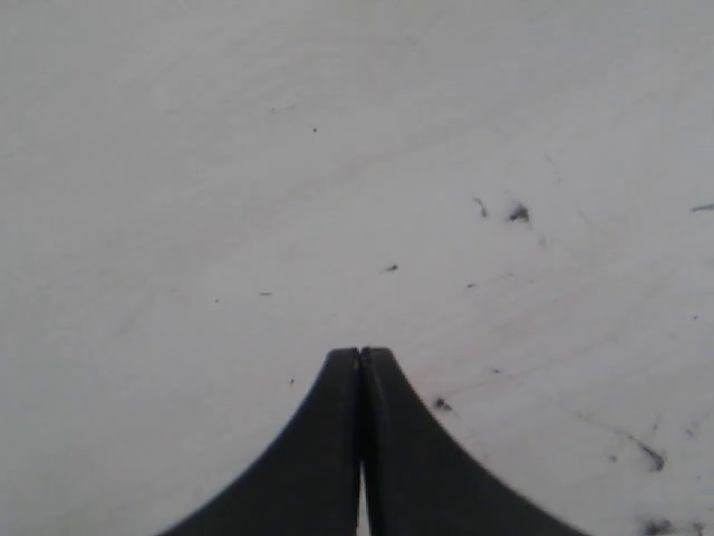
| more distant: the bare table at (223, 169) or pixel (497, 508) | the bare table at (223, 169) |
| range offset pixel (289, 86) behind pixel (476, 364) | 1.3 in |
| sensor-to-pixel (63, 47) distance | 9.2 in |
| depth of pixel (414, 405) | 3.6 in |
